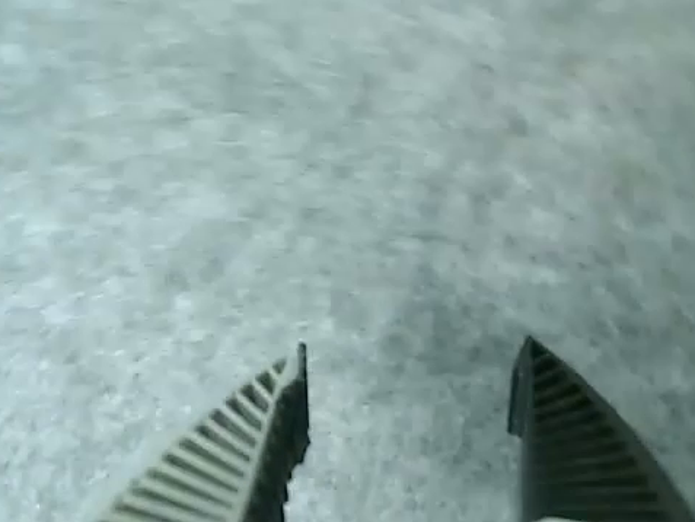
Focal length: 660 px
What's the depth to the point at [155, 305]? [centimeters] Roughly is fine.
15cm
Which is at a greater distance from the camera, the point at [207, 505] or the point at [653, 448]?
the point at [653, 448]
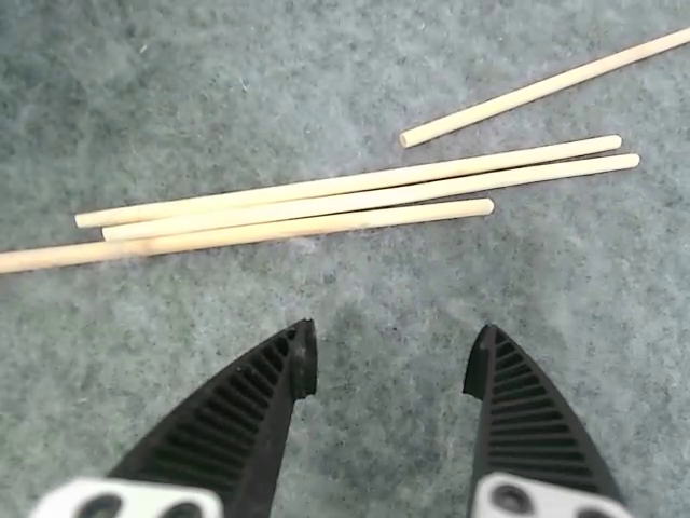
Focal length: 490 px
What's the depth to the loose chopsticks at [325, 206]? [centimeters] Roughly is fine.
16cm
Which is at a greater distance from the camera, the point at [505, 492] or the point at [132, 72]?
the point at [132, 72]
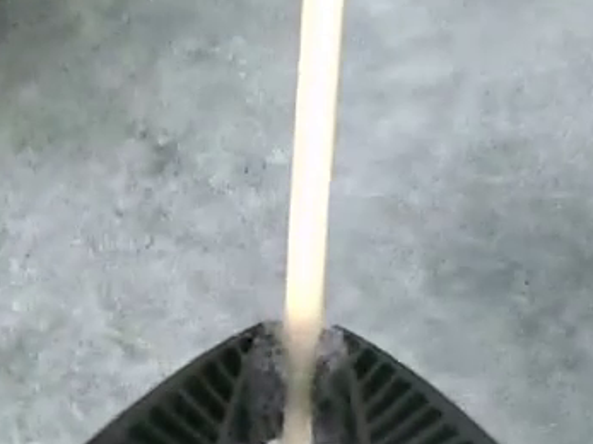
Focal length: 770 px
What's the depth to the point at [45, 45]? [centimeters] Roughly is fine.
20cm
Which is at a greater distance from the camera, the point at [441, 52] or the point at [253, 403]?
the point at [441, 52]
